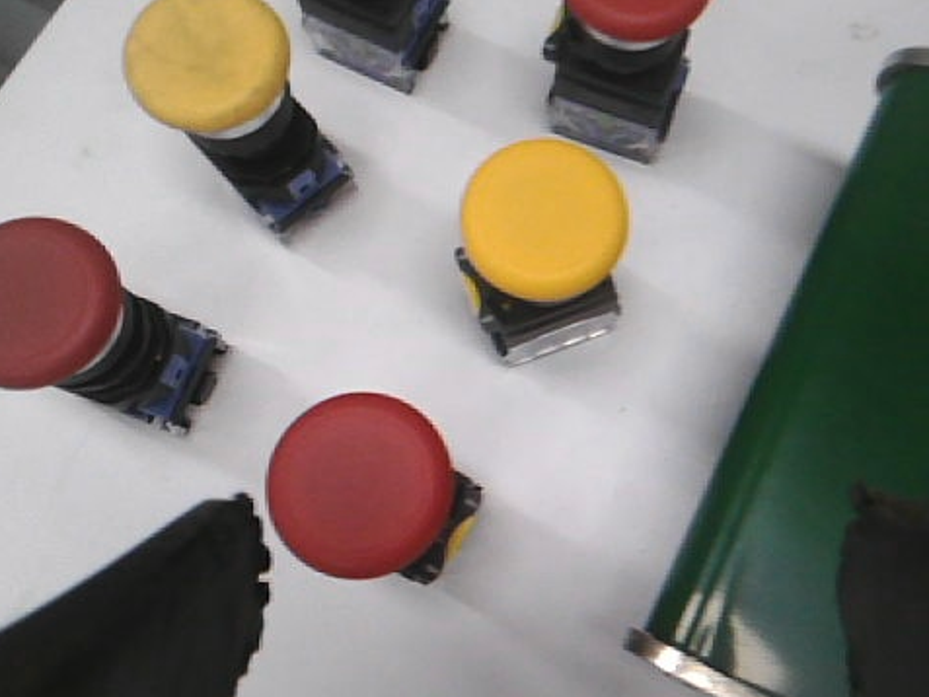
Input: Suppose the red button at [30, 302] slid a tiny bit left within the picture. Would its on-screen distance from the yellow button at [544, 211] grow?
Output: yes
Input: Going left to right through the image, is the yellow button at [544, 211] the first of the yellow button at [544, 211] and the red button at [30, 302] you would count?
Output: no
